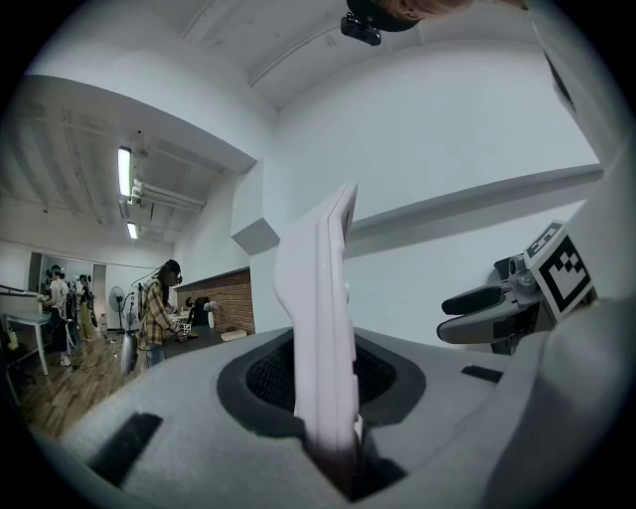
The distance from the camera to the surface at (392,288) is 72.0 cm.
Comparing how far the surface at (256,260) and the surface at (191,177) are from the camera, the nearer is the surface at (256,260).
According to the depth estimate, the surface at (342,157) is 79.6 cm from the camera.
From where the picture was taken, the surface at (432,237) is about 64.1 cm away.
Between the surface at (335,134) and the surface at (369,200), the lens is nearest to the surface at (369,200).
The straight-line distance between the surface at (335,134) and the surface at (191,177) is 263.7 cm.
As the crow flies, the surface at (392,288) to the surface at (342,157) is 79.4 cm.
